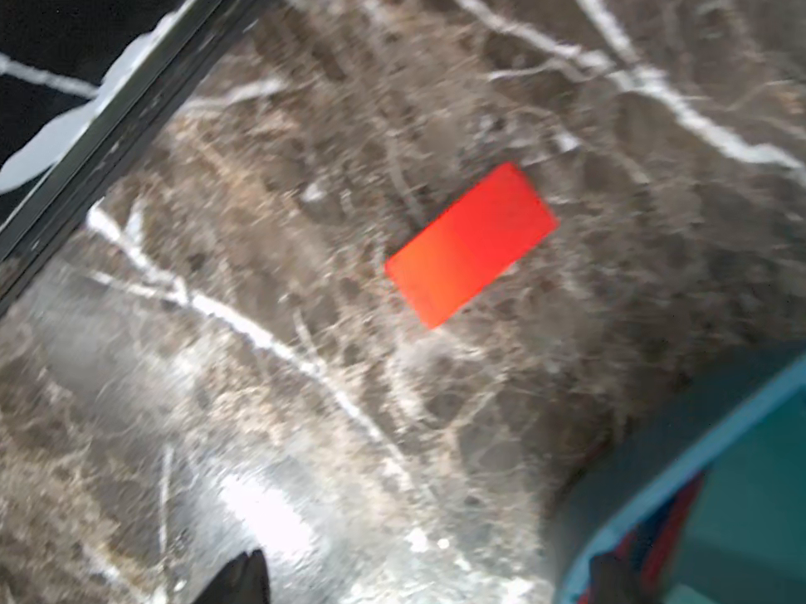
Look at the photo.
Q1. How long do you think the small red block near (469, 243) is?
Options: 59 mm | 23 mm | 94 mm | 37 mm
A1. 59 mm

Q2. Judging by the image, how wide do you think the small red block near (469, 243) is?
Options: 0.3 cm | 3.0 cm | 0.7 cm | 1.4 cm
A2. 3.0 cm

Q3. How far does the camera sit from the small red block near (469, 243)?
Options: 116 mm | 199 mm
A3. 199 mm

